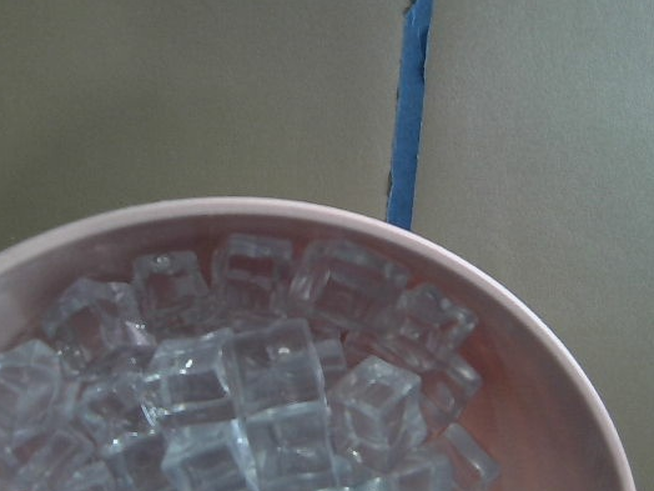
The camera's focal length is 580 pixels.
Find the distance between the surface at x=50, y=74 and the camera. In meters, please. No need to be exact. 0.20 m
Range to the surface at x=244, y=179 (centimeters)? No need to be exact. 22 cm
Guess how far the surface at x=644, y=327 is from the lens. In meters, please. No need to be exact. 0.25 m
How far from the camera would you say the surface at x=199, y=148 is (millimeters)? 213 mm
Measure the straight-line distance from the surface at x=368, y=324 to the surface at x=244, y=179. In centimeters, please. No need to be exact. 8 cm
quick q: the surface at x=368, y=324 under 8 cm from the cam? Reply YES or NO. NO
